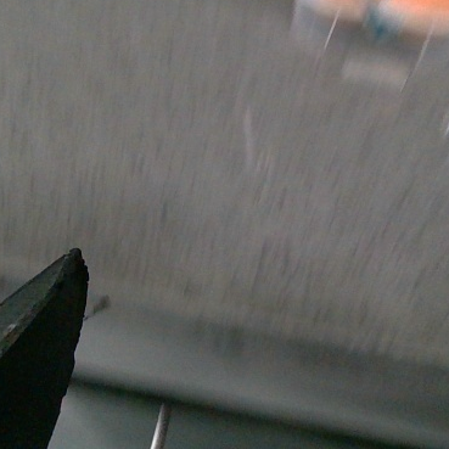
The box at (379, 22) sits 7.5 inches from the gripper's fingertips.
